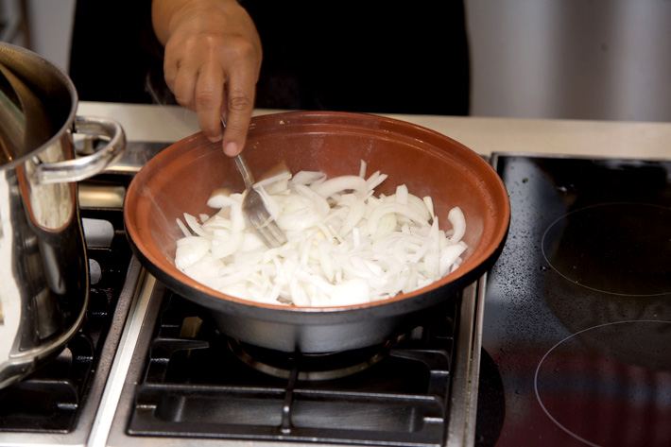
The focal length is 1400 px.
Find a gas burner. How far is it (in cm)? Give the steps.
Location: (311, 362)
Edge pixels: (241, 360), (404, 337)
Apparent size = √((404 - 241)² + (360 - 337)²) = 165 px
Real size ≈ 13.6 cm
Distance = focal length × real size / apparent size = 1400 × 13.6 / 165 = 115.4 cm
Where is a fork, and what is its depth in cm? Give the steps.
Location: (258, 209)
Edge pixels: (235, 156), (275, 247)
Apparent size = √((275 - 235)² + (247 - 156)²) = 99 px
Real size ≈ 8.8 cm
Distance = focal length × real size / apparent size = 1400 × 8.8 / 99 = 124.4 cm
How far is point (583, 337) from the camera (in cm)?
119.8
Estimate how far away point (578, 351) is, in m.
1.184
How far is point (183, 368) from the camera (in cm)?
116.2
